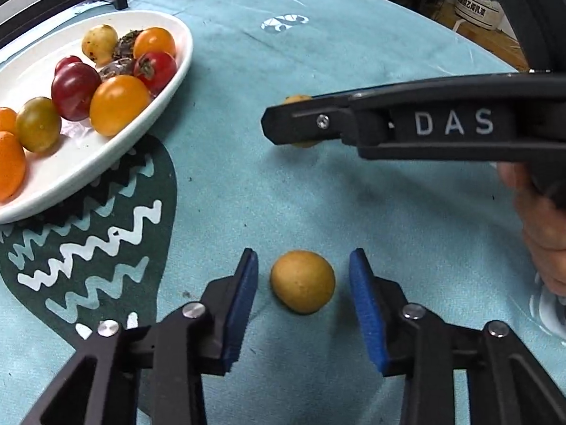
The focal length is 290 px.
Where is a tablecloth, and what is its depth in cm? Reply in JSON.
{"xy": [398, 36], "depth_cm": 29.1}
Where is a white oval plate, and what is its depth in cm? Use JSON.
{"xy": [64, 184], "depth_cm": 10.7}
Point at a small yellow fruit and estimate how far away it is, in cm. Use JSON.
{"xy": [302, 281], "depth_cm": 10.9}
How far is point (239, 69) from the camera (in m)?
0.223
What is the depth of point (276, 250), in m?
0.137
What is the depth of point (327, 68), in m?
0.233
